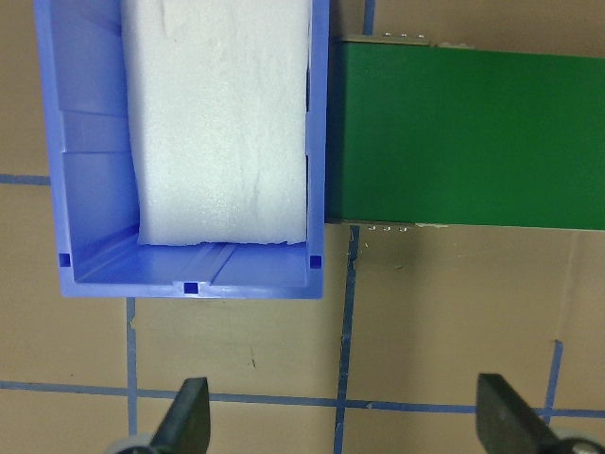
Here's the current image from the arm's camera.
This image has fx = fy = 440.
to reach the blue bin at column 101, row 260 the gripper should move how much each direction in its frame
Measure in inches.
The move is 7.3 inches to the left, 0.3 inches up and 8.3 inches forward.
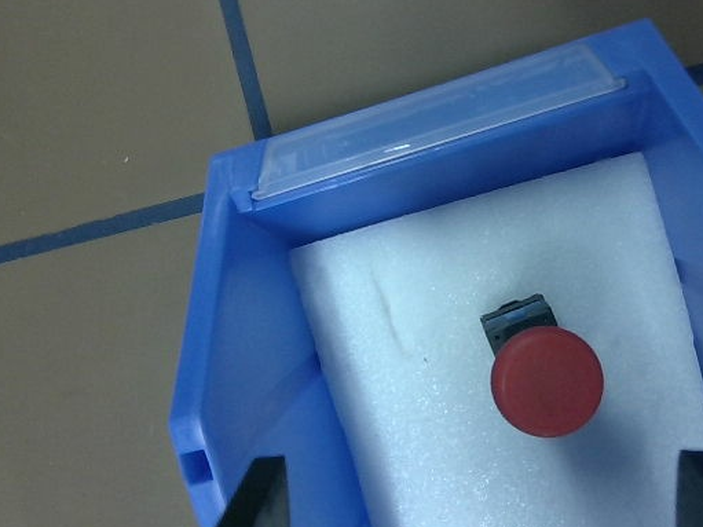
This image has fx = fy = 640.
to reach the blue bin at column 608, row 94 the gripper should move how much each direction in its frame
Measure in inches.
The move is 2.3 inches to the right, 4.1 inches up and 4.1 inches forward.
